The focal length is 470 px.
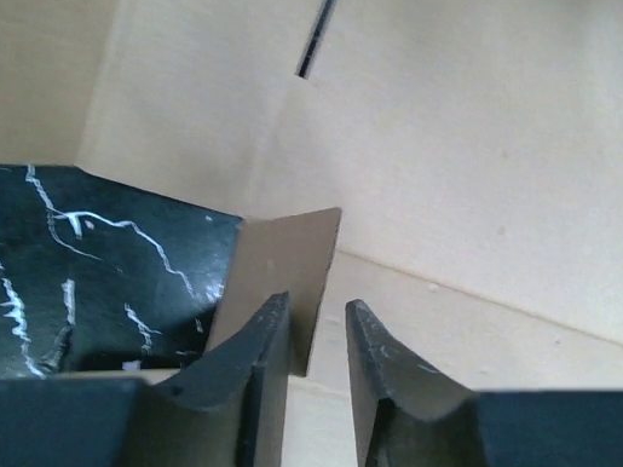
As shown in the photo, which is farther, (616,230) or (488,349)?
(616,230)

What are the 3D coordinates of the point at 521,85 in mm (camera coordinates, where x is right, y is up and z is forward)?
(113, 80, 251)

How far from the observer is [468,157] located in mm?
234

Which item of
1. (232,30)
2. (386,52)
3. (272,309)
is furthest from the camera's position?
(386,52)

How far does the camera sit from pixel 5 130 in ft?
0.569

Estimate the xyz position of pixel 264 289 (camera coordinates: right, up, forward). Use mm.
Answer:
(-16, -19, 161)

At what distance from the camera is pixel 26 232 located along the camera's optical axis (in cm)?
17.1

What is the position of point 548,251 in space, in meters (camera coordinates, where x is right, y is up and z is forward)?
(0.124, -0.009, 0.240)

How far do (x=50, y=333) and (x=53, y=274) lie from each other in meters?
0.021

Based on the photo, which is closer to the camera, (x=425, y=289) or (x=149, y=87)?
(x=149, y=87)

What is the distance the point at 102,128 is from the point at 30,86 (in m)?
0.028

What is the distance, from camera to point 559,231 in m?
0.245

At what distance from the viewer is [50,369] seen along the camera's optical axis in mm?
167

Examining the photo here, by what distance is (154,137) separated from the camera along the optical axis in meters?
0.189

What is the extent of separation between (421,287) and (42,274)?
154mm

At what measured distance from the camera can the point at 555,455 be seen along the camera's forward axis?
0.030 m

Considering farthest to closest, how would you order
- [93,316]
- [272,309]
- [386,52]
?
1. [386,52]
2. [93,316]
3. [272,309]

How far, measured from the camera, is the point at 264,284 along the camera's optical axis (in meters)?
0.162

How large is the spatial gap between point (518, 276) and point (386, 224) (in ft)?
0.250

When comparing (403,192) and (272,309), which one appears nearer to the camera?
(272,309)

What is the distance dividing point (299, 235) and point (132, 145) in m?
0.081

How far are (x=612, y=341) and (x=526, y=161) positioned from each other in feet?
0.352

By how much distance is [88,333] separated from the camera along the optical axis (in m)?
0.172
